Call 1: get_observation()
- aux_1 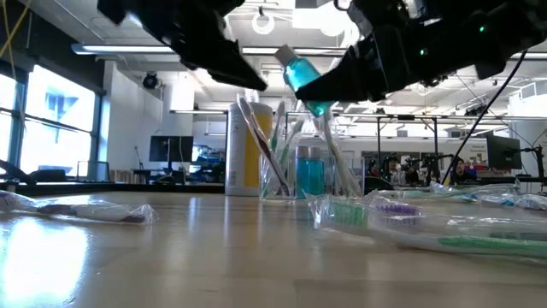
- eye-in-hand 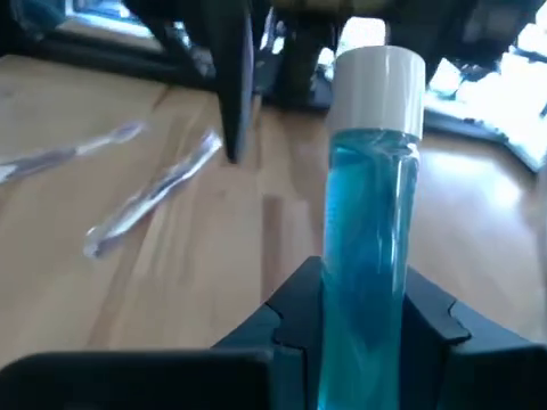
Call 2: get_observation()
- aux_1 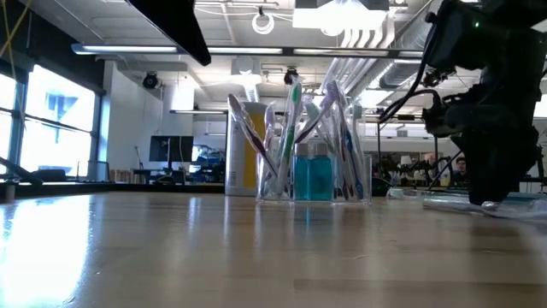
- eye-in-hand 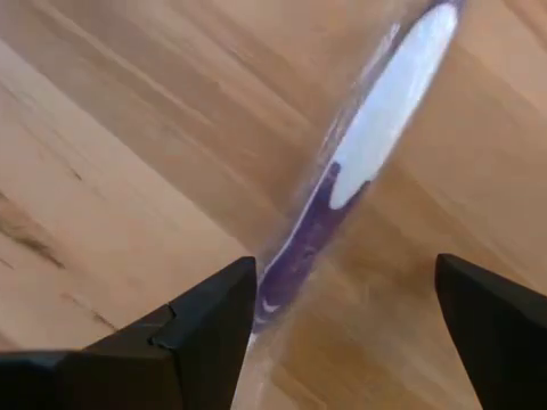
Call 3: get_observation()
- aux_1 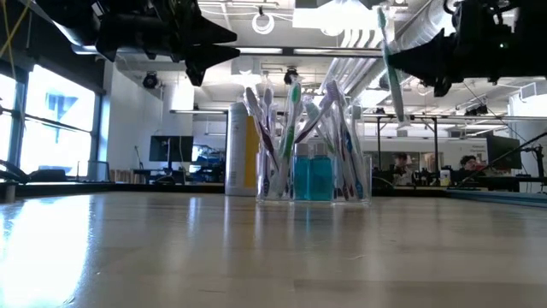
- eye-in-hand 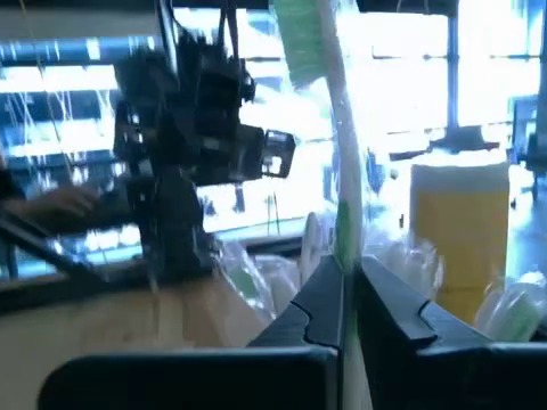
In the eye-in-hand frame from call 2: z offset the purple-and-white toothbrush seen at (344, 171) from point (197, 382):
4.2 centimeters
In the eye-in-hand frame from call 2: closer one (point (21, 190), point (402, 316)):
point (402, 316)
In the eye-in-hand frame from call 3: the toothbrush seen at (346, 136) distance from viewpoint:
10.4 centimeters
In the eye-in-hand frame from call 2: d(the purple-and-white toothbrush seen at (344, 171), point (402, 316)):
4.9 centimeters
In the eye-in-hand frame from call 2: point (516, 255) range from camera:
10.0 centimeters
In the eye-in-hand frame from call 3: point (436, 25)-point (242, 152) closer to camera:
point (242, 152)
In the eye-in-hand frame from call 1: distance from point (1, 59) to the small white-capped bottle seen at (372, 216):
54.5 centimeters
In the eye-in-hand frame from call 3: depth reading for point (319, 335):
6.1 centimeters
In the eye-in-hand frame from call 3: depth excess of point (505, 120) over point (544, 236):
107.1 centimeters
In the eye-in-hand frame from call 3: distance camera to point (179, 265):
69.3 centimeters
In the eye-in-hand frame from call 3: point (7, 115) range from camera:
288.2 centimeters
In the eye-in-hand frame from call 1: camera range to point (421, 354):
6.5 centimeters
